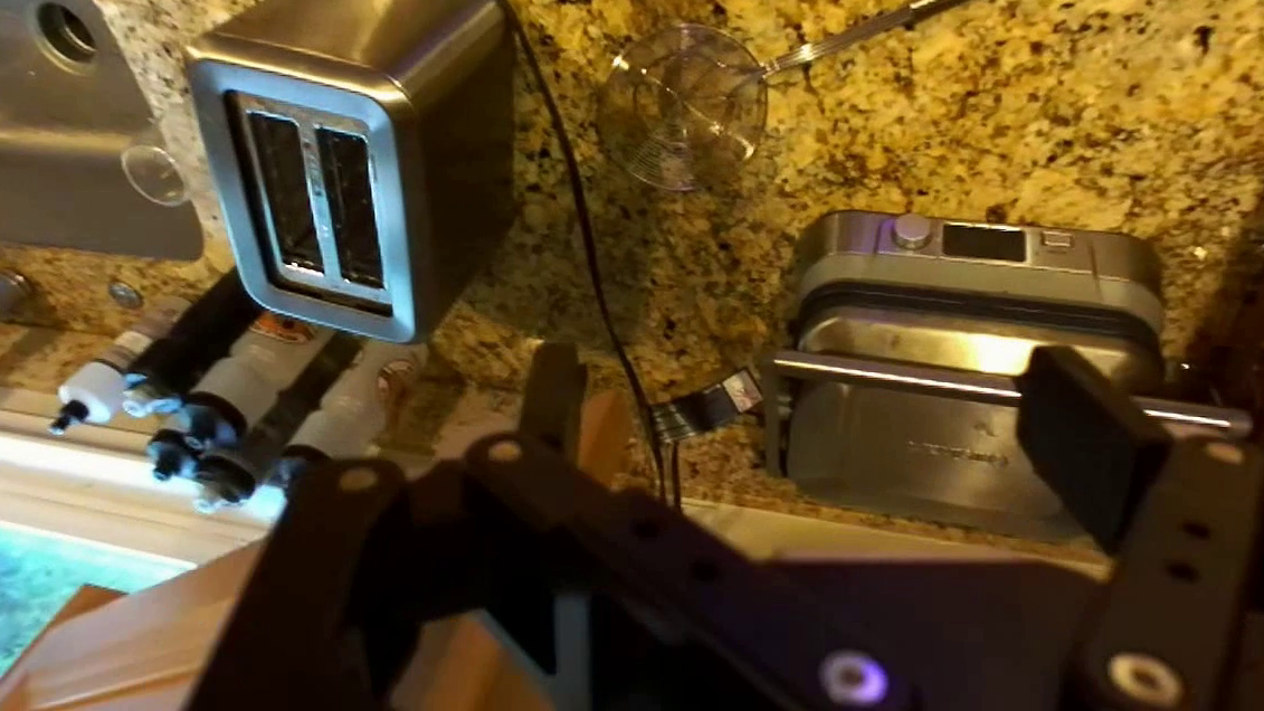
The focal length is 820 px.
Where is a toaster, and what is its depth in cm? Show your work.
Pixel: (311, 163)
Edges: (203, 148), (509, 157)
Size in the image = √((509 − 203)² + (157 − 148)²) = 306 px
Physical size ≈ 25.7 cm
Distance from the camera = focal length × physical size / size in the image = 820 × 25.7 / 306 = 68.9 cm
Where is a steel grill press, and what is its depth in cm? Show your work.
Pixel: (937, 443)
Edges: (945, 523), (975, 223)
Size in the image = √((975 − 945)² + (523 − 223)²) = 301 px
Physical size ≈ 27.5 cm
Distance from the camera = focal length × physical size / size in the image = 820 × 27.5 / 301 = 74.9 cm
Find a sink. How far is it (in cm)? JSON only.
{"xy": [32, 163], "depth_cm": 115.3}
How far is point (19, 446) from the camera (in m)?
1.028
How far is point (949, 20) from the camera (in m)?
0.637
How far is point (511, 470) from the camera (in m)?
0.111
